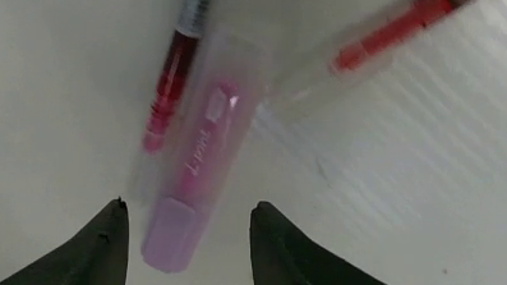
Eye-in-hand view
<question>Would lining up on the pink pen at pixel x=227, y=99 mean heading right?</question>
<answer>yes</answer>
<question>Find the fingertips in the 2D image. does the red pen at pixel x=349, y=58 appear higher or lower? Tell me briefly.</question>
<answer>In the 2D image, the red pen at pixel x=349, y=58 appears higher than the fingertips.</answer>
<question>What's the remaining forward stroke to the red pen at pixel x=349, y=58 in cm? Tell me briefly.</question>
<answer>4.8 cm.</answer>
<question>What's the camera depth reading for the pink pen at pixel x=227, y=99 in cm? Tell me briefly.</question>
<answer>Close to 18.7 cm.</answer>
